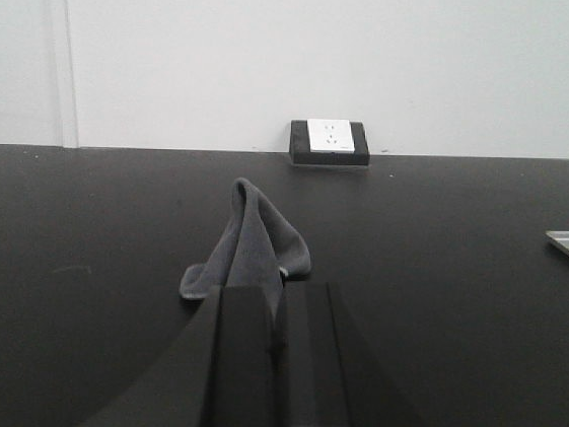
the camera and the spot at 202,76 less than 2000 millimeters apart? Yes or no?
Answer:
Yes
In three-dimensional space, how far apart are the spot at 433,407 and the spot at 525,13?
Answer:
859 millimeters
What's the z-distance of the spot at 243,414 from the camera?
Answer:
82 millimeters
So how much further back is the spot at 525,13 than the spot at 284,342, then?
Answer:
863 millimeters
What depth does the camera see the spot at 98,147 at?
Answer:
964 millimeters
For the spot at 443,206 and the spot at 433,407, how much farther from the camera is the first?
Answer:
390 millimeters
What's the straight distance from the spot at 243,414 over to the spot at 443,206?
Answer:
724 millimeters
